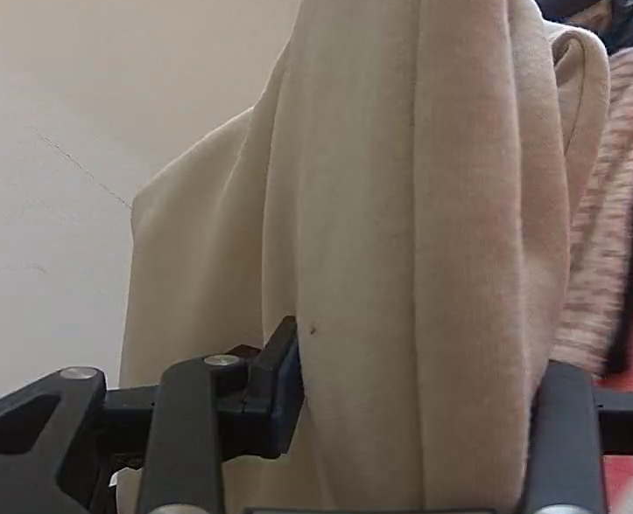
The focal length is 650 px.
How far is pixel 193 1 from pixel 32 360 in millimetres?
856

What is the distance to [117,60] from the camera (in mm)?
1295

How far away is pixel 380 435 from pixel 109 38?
138.6 cm

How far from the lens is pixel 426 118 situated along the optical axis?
8.0cm

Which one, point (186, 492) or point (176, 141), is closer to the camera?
point (186, 492)

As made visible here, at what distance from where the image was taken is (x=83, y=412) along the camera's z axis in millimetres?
83

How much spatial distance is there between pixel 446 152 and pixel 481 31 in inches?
0.70

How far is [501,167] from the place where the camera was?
7.8cm

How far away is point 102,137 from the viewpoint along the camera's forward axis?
4.110ft

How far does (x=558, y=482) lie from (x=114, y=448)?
0.06 metres

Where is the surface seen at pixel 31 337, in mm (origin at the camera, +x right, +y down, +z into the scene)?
(-527, 158, 1126)

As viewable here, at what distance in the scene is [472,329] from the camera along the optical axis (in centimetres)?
7.3

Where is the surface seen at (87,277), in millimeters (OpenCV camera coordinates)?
(-435, 45, 1193)

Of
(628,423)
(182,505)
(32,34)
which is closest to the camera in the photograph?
(182,505)

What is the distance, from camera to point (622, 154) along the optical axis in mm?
446

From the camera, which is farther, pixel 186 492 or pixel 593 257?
pixel 593 257

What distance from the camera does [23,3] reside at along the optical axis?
1217 millimetres

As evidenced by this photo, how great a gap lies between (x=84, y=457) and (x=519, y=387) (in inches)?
2.14

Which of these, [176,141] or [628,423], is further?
[176,141]

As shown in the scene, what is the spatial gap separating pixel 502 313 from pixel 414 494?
0.081 ft

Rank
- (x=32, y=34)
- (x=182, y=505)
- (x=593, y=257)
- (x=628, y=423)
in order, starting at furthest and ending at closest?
(x=32, y=34) > (x=593, y=257) > (x=628, y=423) > (x=182, y=505)

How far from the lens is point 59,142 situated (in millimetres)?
1213

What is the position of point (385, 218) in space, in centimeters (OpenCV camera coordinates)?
(0.9, -0.5, 8.2)
